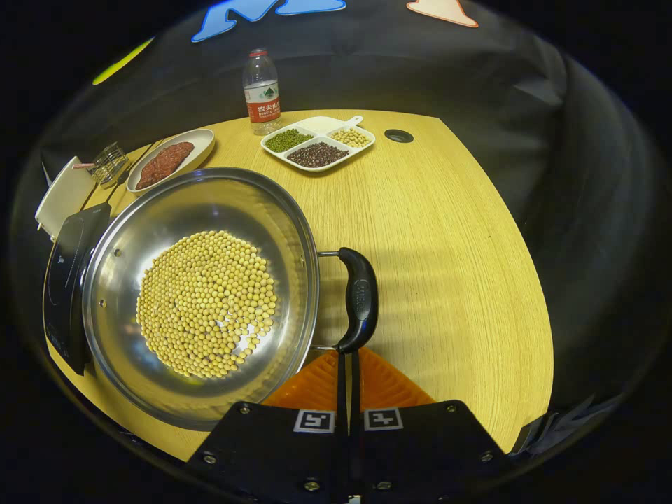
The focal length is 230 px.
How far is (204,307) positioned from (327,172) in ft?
0.81

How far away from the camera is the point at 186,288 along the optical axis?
0.626 feet

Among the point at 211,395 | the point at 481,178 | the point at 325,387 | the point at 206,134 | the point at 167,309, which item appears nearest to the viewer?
the point at 325,387

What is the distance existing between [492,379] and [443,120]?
59.9 centimetres

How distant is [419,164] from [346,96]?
11.49 inches

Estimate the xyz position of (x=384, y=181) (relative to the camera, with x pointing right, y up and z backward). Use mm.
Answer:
(64, 107, -283)

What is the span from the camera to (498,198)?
0.882 feet

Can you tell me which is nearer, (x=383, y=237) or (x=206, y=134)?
(x=383, y=237)

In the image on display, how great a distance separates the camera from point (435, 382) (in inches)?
5.90

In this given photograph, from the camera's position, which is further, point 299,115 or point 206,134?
point 299,115

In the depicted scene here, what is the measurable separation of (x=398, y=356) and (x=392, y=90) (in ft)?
1.86

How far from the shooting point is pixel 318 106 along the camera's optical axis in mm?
429

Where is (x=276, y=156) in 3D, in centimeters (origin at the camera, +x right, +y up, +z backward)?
(-8.9, 16.2, -30.1)

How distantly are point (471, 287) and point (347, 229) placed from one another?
149mm

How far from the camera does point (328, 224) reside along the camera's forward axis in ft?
0.81

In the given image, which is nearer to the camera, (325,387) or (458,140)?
(325,387)

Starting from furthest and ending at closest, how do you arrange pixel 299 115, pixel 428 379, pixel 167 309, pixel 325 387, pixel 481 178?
pixel 299 115
pixel 481 178
pixel 167 309
pixel 428 379
pixel 325 387

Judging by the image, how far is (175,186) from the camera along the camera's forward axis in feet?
0.65

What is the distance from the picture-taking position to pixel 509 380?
138mm

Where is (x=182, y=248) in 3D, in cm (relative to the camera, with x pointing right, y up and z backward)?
(-17.6, 0.6, -21.4)

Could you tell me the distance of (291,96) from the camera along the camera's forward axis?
0.40m

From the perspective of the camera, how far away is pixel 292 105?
42.1cm

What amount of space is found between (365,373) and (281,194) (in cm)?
15.7
